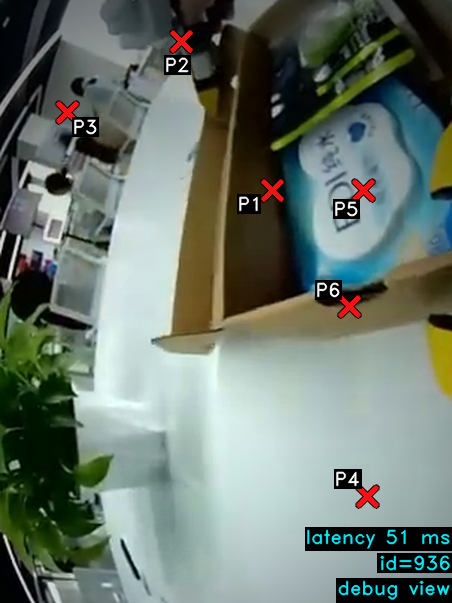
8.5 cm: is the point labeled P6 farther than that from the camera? Yes
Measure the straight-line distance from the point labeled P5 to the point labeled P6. Around 8.1 cm
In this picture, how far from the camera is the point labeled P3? Around 488.2 cm
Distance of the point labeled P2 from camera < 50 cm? Yes
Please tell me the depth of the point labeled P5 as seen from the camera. Around 15.4 cm
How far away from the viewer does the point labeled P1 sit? Around 20.2 cm
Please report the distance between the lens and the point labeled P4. Around 16.4 cm
